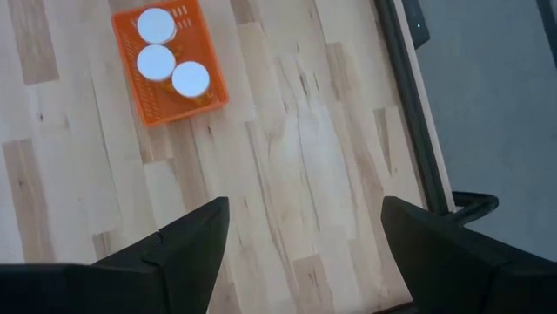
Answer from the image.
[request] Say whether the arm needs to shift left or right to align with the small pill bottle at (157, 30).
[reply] Left, as far as I can tell.
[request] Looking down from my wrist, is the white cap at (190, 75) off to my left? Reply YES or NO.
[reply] YES.
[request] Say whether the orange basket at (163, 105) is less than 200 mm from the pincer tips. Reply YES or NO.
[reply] NO.
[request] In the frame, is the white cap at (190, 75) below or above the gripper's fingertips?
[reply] In the frame, the white cap at (190, 75) is above the gripper's fingertips.
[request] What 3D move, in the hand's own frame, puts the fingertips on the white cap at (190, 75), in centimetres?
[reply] The fingertips will meet the white cap at (190, 75) after a gripper-frame move of 12.0 cm to the left, 3.0 cm up and 26.5 cm forward.
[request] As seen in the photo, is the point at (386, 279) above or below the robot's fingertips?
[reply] The point at (386, 279) appears below the robot's fingertips in the photo.
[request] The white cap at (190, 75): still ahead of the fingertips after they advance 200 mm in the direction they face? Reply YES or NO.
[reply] YES.
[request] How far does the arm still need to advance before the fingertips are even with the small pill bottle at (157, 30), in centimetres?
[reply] 28.6 cm.
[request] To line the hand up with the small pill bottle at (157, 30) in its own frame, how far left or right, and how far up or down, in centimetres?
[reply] You'd move 16.1 cm to the left and 8.3 cm up.
